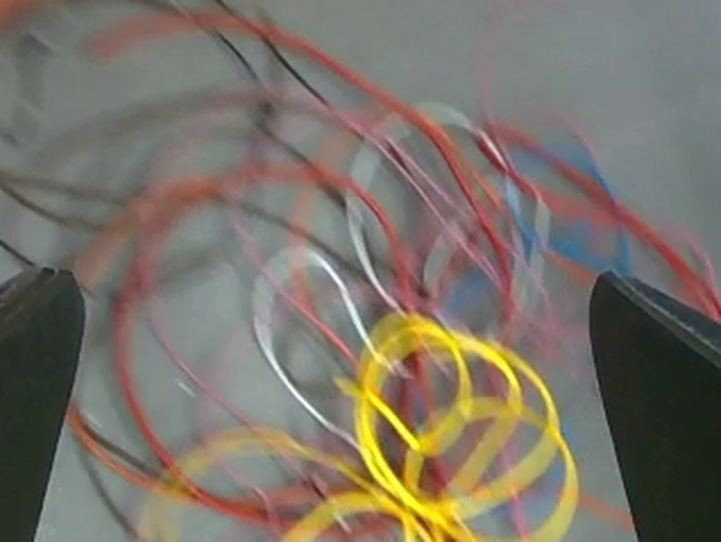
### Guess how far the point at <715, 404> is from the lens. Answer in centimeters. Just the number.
10.2

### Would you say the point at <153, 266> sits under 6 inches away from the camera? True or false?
false

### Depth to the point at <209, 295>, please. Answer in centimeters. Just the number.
34.3

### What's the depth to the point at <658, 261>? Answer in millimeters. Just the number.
440

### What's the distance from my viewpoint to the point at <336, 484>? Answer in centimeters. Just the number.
35.9

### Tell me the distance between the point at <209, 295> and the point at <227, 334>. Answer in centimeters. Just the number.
1.6

